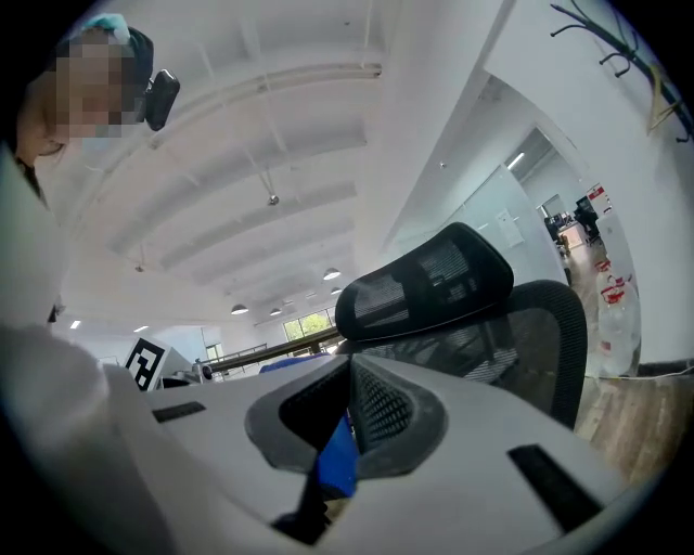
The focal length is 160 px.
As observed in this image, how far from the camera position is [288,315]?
6484mm

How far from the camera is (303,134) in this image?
1967 mm

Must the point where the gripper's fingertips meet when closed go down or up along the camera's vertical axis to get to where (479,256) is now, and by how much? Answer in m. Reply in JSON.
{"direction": "up", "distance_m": 0.079}

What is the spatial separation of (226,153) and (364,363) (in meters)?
3.117

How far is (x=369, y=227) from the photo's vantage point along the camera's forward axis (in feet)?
12.571

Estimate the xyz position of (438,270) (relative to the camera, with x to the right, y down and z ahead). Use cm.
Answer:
(15.1, -0.9, 26.7)

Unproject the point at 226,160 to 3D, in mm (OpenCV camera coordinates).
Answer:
(-1924, -1754, 1839)

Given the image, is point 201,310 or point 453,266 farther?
point 201,310

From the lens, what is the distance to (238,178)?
213.5 centimetres

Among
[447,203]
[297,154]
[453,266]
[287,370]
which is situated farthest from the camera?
[447,203]

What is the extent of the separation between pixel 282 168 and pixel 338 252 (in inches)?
142.90

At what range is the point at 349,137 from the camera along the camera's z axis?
2244 mm

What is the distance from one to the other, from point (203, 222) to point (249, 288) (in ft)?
10.753

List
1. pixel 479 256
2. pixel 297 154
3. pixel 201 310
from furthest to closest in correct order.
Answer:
pixel 201 310, pixel 297 154, pixel 479 256

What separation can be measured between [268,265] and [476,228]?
569.3 centimetres

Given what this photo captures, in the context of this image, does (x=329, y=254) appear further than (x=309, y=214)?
Yes

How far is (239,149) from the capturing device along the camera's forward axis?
178.5 centimetres

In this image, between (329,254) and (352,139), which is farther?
(329,254)

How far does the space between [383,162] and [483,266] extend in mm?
2613

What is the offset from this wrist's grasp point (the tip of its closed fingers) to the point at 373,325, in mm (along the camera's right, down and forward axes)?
(54, 58, 246)

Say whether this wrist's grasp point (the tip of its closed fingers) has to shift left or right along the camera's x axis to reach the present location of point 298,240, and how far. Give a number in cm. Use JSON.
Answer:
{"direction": "left", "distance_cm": 151.0}

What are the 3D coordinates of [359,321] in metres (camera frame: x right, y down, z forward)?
(0.017, 0.105, 0.370)

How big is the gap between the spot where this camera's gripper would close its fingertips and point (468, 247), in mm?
222

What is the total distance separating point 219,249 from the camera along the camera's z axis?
3.500 metres

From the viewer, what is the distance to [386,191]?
242.3cm

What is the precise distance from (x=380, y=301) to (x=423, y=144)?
5.890 feet

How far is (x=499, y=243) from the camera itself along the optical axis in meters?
2.525
